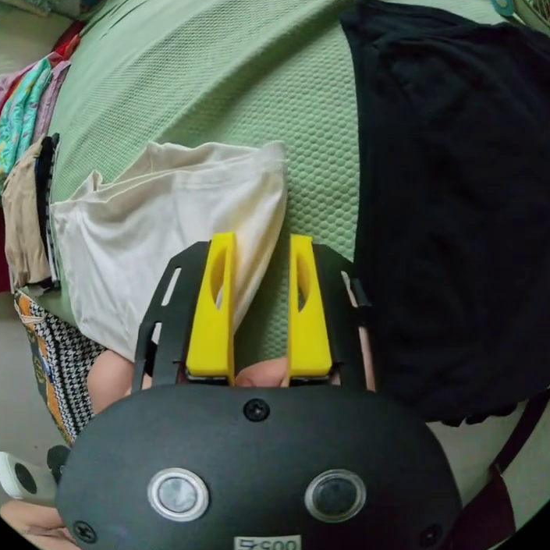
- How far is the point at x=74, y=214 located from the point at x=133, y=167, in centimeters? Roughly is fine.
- Roughly 20 cm in a straight line.
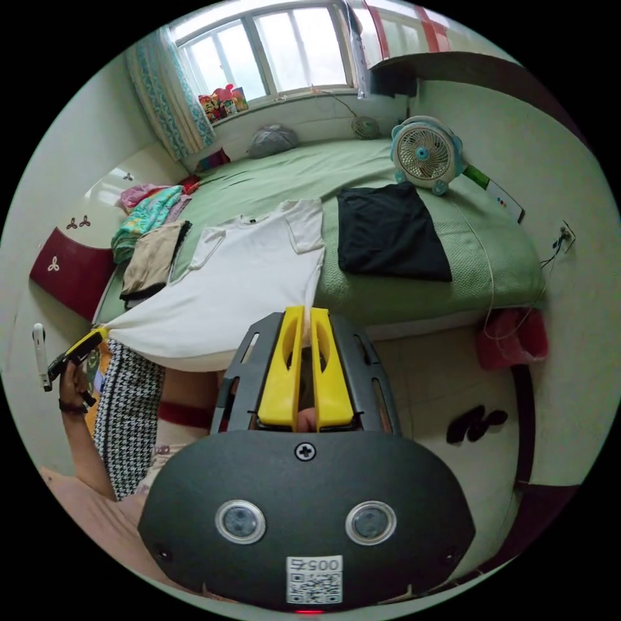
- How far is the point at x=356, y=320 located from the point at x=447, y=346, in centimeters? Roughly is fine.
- Roughly 60 cm in a straight line.
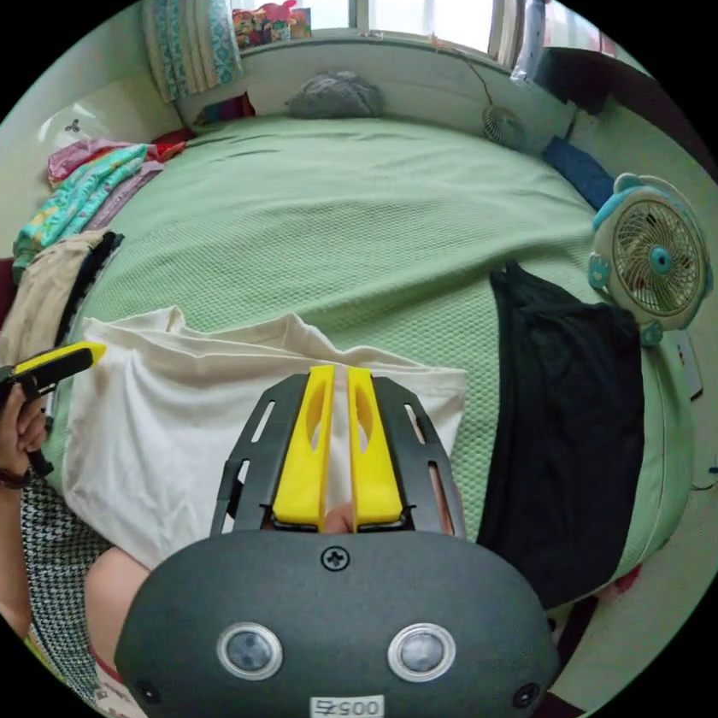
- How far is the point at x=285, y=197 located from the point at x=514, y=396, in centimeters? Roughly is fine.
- Roughly 41 cm in a straight line.
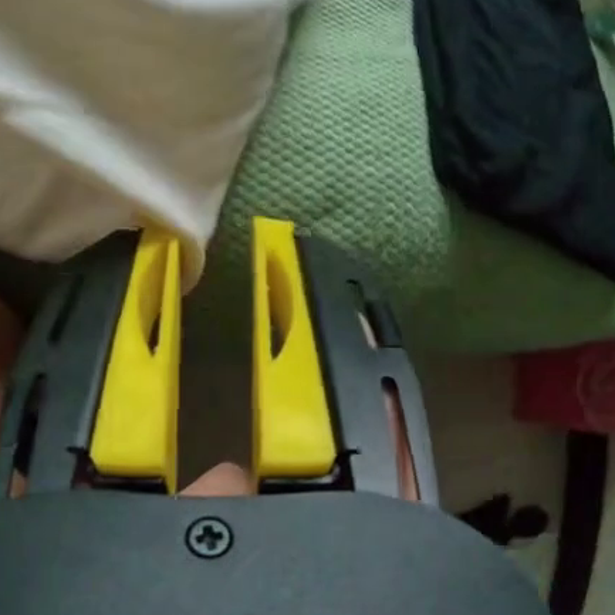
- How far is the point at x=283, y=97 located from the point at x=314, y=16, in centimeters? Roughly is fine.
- Roughly 8 cm in a straight line.
